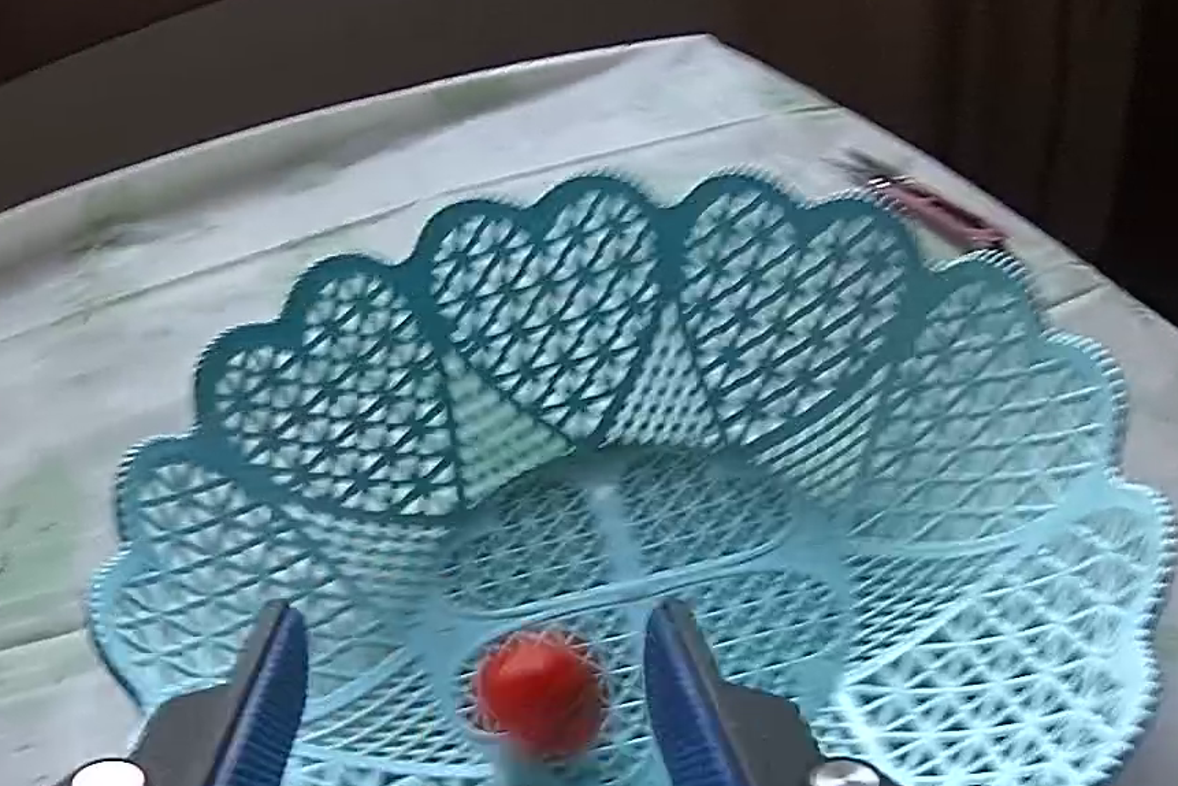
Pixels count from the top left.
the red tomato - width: 25 mm
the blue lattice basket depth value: 181 mm
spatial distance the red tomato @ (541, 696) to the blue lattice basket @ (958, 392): 126 mm
